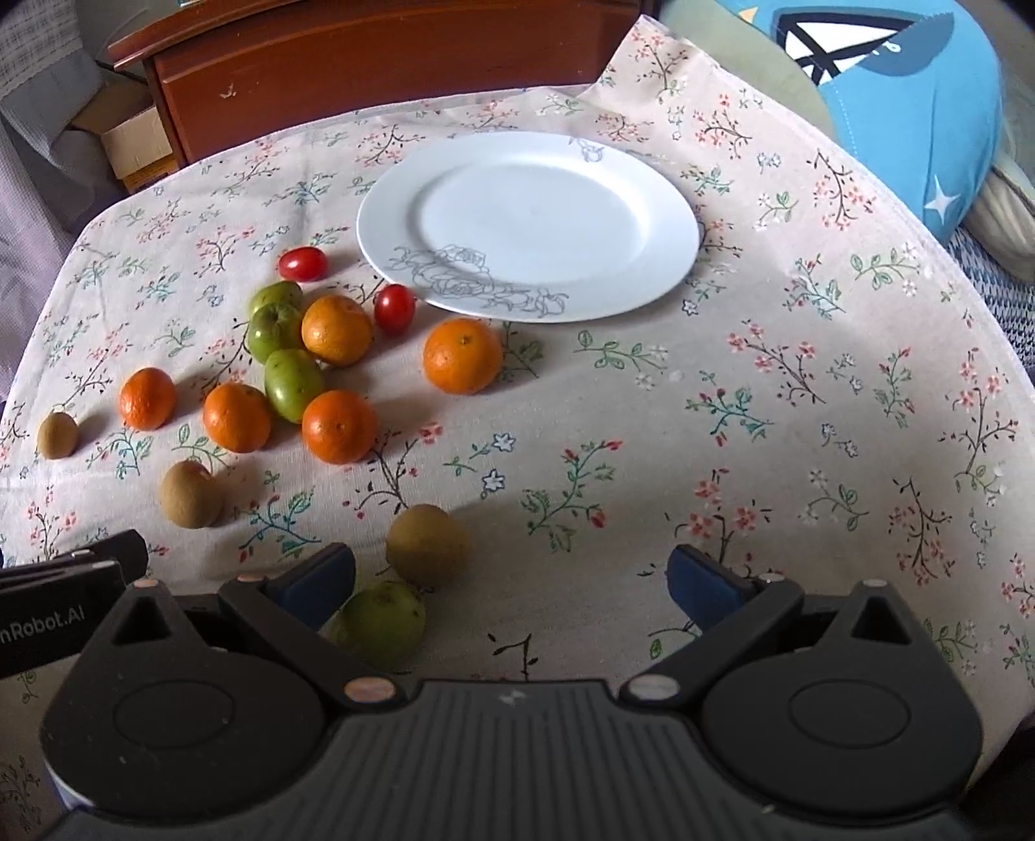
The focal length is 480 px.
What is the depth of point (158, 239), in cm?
28.7
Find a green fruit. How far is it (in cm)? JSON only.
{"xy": [292, 375], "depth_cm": 18.8}
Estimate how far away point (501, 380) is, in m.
0.216
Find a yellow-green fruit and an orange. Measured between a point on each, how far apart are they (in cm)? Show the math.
Yellow-green fruit: at (425, 544), depth ~ 15.4 cm
Orange: at (339, 422), depth ~ 17.7 cm
Difference across the image ~ 5.6 cm
Depth difference = 17.7 - 15.4 = 2.3 cm
Distance = sqrt(difference across the image**2 + depth difference**2) = sqrt(5.6**2 + 2.3**2) = 6.1 cm
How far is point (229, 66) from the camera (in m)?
0.261
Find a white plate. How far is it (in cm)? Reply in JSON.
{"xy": [515, 226], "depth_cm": 27.1}
